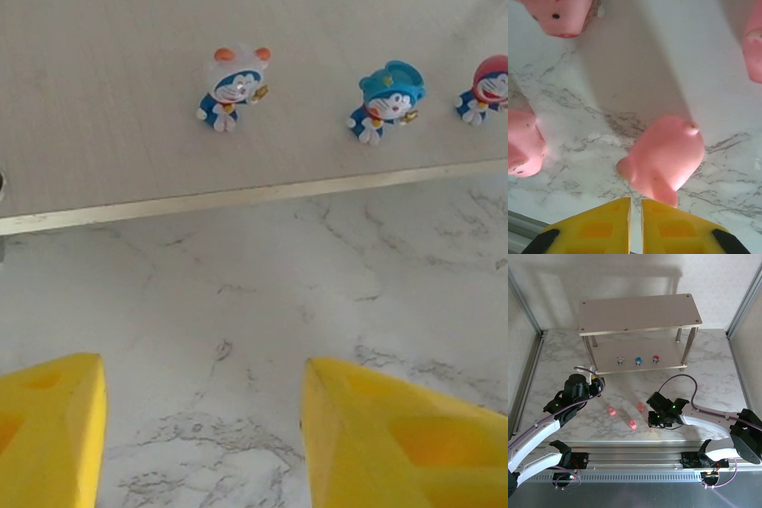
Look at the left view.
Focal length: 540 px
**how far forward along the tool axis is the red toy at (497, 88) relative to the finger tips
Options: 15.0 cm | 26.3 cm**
26.3 cm

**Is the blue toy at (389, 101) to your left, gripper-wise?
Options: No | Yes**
No

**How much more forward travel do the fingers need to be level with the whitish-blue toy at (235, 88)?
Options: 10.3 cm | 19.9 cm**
19.9 cm

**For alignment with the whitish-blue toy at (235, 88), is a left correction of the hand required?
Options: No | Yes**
No

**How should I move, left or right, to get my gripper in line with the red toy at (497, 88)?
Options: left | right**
right

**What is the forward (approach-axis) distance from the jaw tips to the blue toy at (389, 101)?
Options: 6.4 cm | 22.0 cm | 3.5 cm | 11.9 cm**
22.0 cm

